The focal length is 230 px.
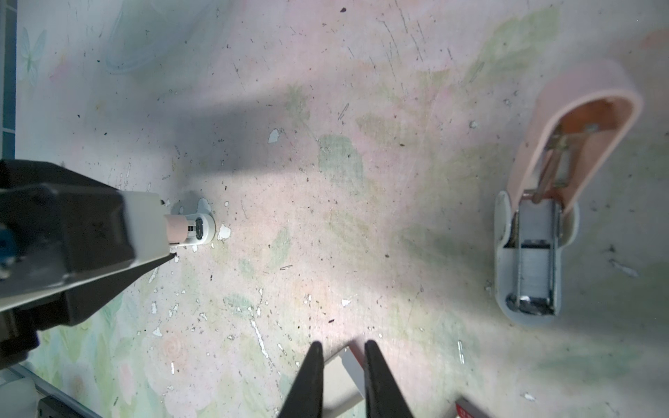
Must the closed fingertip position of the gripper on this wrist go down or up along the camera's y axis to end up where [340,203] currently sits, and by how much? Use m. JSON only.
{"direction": "up", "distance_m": 0.061}

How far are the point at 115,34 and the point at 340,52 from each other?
0.315 meters

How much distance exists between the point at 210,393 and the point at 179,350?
53 mm

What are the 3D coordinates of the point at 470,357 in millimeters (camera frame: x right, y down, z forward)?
(78, 78, 141)

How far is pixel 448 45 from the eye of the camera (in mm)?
147

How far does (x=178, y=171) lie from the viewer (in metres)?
0.244

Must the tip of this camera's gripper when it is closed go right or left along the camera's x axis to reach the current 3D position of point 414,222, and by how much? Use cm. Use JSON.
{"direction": "right", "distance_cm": 4.9}

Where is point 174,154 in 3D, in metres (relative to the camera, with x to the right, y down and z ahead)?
(-0.174, -0.063, 0.246)

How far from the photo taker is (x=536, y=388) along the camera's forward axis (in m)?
0.128

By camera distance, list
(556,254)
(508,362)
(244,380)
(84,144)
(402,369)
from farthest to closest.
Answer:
(84,144)
(244,380)
(402,369)
(508,362)
(556,254)

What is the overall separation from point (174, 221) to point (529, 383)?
0.263 metres

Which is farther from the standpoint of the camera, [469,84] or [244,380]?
[244,380]

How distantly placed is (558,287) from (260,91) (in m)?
0.239

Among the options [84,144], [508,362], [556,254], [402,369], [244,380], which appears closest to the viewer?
[556,254]

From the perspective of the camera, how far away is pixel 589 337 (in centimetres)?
12.1

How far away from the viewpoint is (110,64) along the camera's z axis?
0.966ft

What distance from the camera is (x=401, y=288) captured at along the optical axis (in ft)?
0.513

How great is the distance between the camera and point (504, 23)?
0.136 metres

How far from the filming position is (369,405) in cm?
7.5

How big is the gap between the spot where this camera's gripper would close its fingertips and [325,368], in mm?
97

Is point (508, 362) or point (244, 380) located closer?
point (508, 362)

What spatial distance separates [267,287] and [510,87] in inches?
8.29

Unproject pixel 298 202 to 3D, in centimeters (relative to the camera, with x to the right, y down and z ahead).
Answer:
(-3.3, -1.1, 18.8)

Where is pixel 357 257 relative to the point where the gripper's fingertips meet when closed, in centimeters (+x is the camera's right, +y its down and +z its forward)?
(1.4, -2.5, 7.4)

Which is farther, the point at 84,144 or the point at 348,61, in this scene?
the point at 84,144

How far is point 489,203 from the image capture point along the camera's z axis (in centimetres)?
13.8

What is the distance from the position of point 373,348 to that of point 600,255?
5.01 inches
